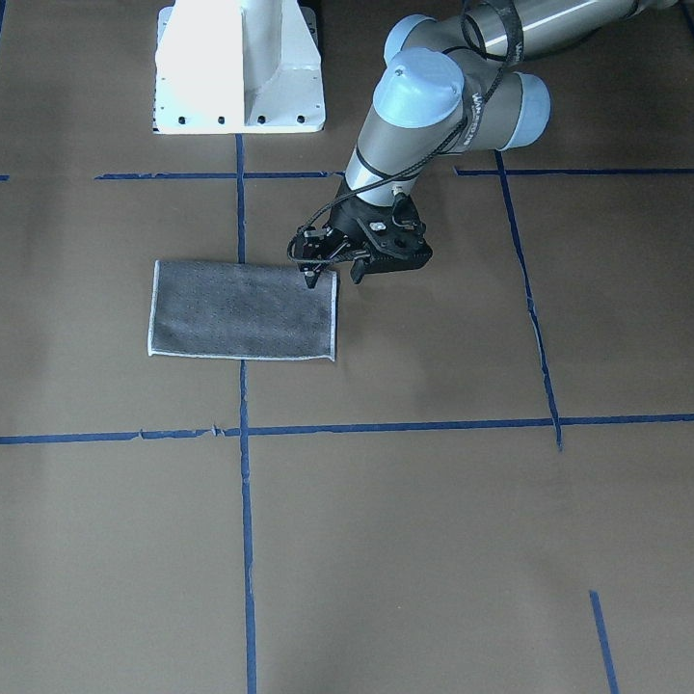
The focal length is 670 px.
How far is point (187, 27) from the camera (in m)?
0.988
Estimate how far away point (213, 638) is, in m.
0.738
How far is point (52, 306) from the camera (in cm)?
89.0
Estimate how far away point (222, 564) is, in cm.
77.1
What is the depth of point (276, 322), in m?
0.890
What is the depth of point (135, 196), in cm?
97.0
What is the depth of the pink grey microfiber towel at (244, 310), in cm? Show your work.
Edge pixels: (151, 307), (337, 313)
Physical size ~ 24.9 cm
Size in pixels = sqrt((337 - 151)**2 + (313 - 307)**2) = 186 px
Depth = focal length * physical size / size in pixels = 670 * 24.9 / 186 = 89.7 cm
